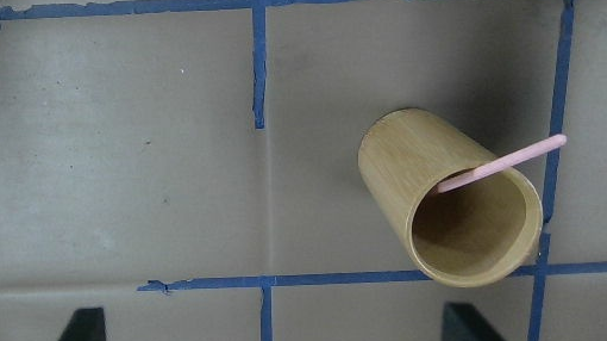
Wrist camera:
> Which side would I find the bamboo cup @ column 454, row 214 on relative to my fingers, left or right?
right
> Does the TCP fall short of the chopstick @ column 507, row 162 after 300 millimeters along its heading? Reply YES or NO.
NO
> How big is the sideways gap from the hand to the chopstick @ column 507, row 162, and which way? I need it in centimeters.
14.4 centimeters to the right
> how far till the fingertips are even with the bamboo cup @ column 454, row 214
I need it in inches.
9.8 inches
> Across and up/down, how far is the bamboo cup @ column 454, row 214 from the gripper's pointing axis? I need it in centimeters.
15.4 centimeters to the right; 3.6 centimeters down
